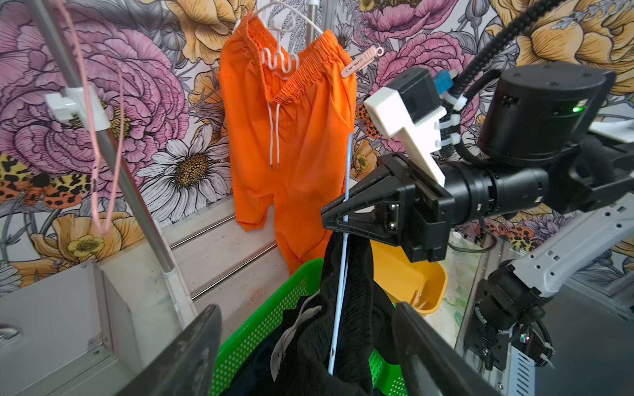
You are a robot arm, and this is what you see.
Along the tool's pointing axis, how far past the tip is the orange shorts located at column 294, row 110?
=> 0.433 meters forward.
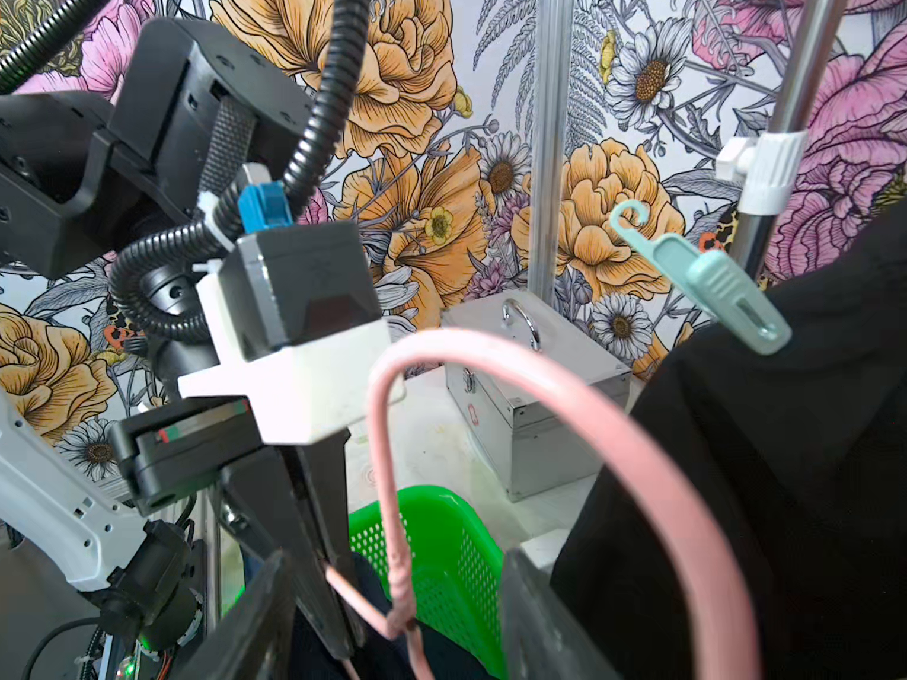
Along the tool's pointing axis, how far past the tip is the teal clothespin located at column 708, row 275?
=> 0.067 meters forward.
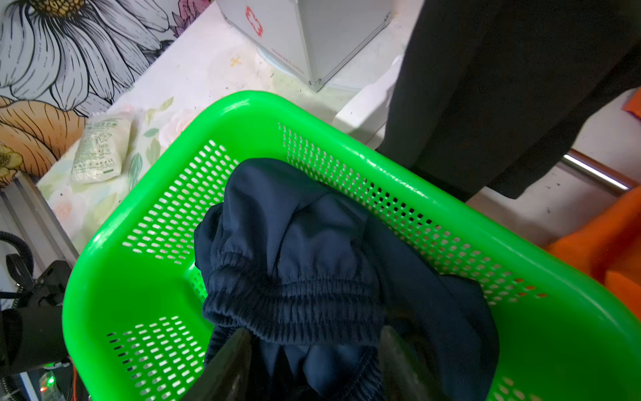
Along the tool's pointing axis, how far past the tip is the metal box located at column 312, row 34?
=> 0.253 meters forward.
